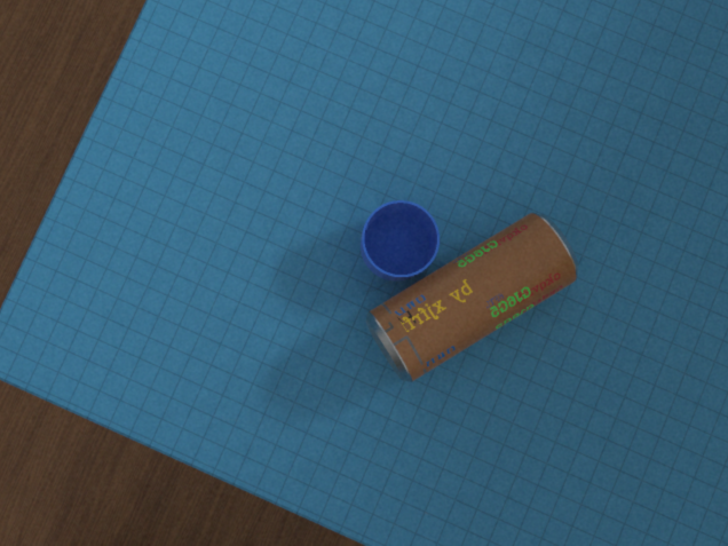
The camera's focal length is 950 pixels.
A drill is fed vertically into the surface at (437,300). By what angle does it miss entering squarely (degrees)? 22
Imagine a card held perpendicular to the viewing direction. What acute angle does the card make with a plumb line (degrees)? 83
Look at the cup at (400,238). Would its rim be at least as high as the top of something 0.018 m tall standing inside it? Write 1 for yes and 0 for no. 1
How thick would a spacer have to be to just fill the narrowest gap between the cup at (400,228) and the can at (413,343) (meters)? 0.004
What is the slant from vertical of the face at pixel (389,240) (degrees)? 90
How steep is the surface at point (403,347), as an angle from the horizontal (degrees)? 9
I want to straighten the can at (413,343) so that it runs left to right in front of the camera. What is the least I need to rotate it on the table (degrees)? 32
